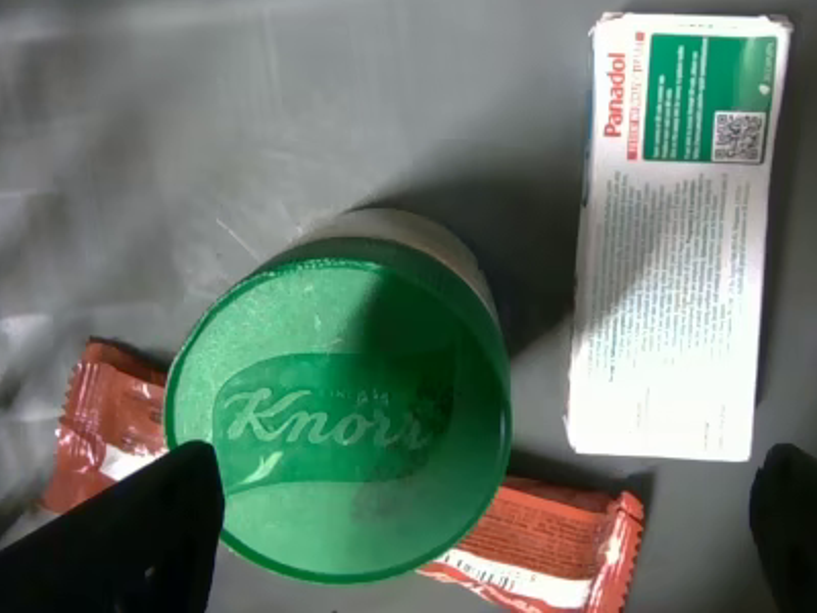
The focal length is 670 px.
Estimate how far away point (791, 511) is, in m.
0.084
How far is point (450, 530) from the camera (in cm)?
12.7
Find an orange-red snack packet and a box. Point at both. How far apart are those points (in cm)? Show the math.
Orange-red snack packet: at (544, 558), depth ≈ 19.7 cm
Box: at (689, 70), depth ≈ 17.6 cm
Gap across the image ≈ 14.5 cm
Depth gap = 19.7 − 17.6 = 2.1 cm
Distance = √(gap across the image² + depth gap²) = √(14.5² + 2.1²) = 14.7 cm
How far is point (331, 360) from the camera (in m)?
0.122
